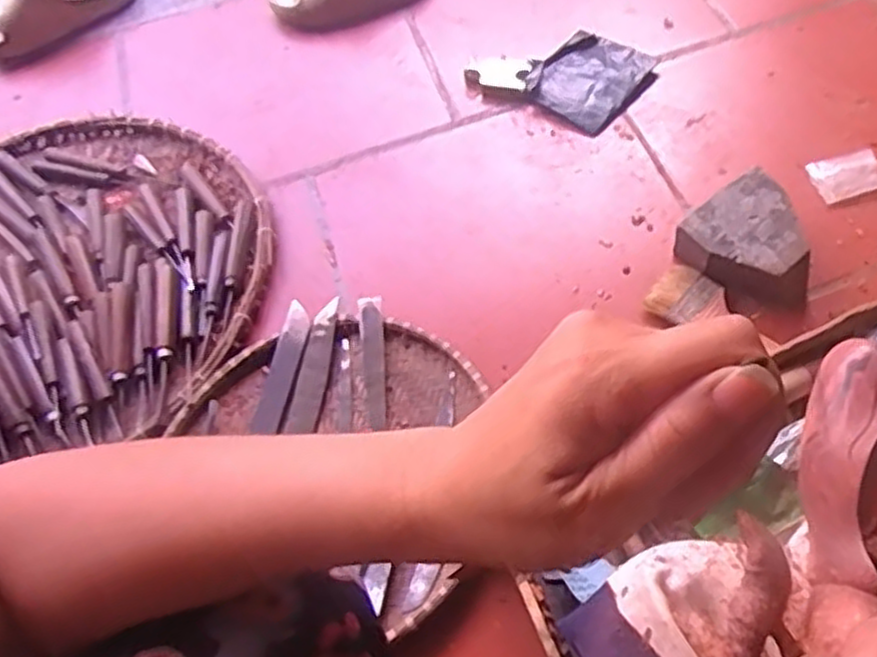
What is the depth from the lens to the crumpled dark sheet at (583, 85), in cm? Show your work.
Edges: (625, 45), (553, 117)
Actual span parallel to the image plane ≈ 13.7 cm
Span in pixels = √((625 - 553)² + (117 - 45)²) = 102 px
Focal length ≈ 760 px
Distance from the camera = focal length · actual span / span in pixels = 760 · 13.7 / 102 = 102.1 cm
